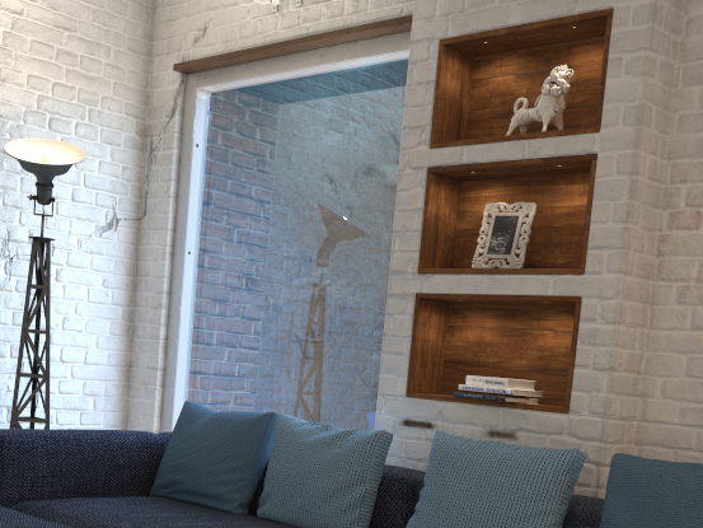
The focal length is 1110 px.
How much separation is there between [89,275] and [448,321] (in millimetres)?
1990

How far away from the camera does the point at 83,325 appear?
208 inches

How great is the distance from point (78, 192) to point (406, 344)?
79.7 inches

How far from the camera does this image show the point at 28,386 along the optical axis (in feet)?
15.5

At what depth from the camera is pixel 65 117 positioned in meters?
5.25

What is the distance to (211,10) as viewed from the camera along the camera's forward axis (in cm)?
531

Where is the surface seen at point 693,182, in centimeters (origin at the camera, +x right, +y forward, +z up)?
(105, 355, 24)

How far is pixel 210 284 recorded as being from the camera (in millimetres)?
5255

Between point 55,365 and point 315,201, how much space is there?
146cm

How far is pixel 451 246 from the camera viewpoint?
4147 mm

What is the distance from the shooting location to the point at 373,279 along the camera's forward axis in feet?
14.9

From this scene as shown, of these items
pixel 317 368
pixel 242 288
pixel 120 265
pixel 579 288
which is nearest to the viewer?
pixel 579 288

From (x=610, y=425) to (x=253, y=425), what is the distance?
1.30m

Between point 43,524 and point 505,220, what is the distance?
72.9 inches

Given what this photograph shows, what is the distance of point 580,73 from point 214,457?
1831 mm

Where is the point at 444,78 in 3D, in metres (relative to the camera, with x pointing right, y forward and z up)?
(0.32, 4.11, 0.63)

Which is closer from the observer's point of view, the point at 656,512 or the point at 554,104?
the point at 656,512

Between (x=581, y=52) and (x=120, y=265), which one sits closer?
(x=581, y=52)

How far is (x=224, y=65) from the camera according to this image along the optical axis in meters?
5.24

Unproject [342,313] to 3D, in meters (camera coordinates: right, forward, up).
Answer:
(-0.04, 4.64, -0.21)

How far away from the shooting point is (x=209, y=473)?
4.00m

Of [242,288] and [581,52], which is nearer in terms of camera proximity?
[581,52]

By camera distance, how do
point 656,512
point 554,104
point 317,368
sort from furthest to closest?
1. point 317,368
2. point 554,104
3. point 656,512
